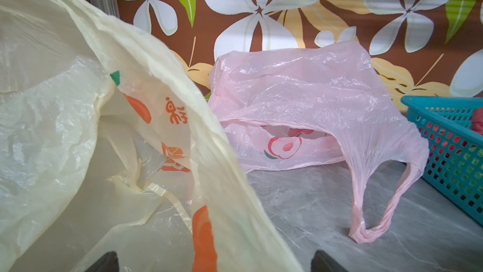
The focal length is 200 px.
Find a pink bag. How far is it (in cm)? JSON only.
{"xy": [289, 97], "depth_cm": 33.4}
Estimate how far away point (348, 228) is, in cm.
26.0
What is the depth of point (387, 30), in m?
0.381
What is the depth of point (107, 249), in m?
0.223
